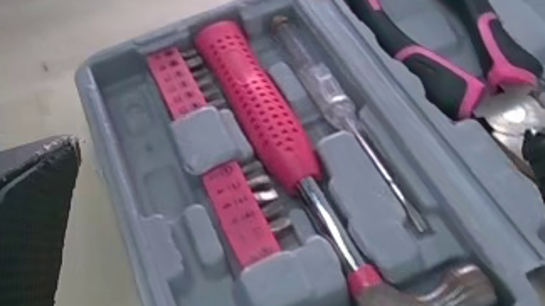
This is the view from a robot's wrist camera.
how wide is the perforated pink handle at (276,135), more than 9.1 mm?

Yes

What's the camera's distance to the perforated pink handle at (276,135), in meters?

0.276 m

